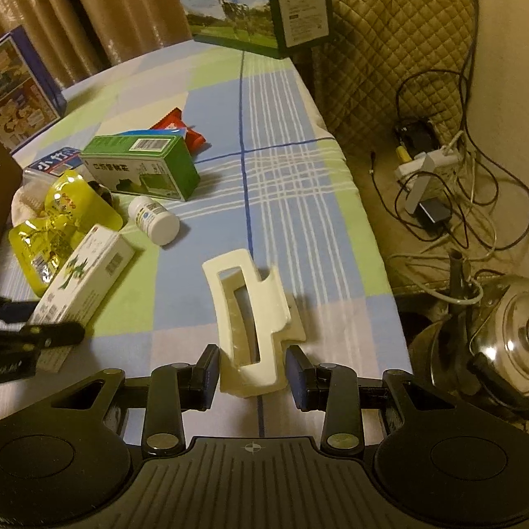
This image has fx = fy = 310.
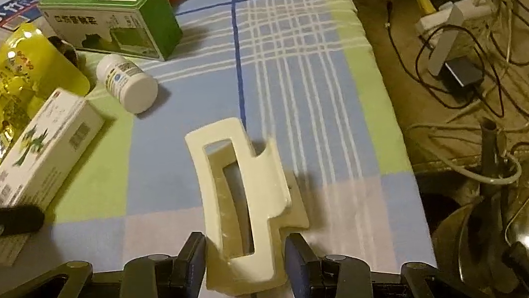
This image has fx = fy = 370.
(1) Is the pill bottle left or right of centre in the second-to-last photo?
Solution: left
